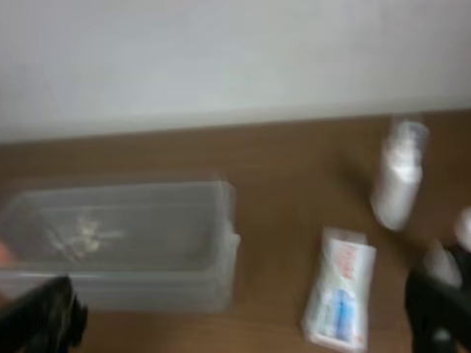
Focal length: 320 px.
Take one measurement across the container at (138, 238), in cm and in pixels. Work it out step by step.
Physical size ≈ 31.3 cm
Edges: (1, 240), (237, 246)
Apparent size = √((237 − 1)² + (246 − 240)²) = 236 px
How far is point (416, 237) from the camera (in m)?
0.399
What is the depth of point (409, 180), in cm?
35.6
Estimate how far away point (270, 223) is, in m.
0.454
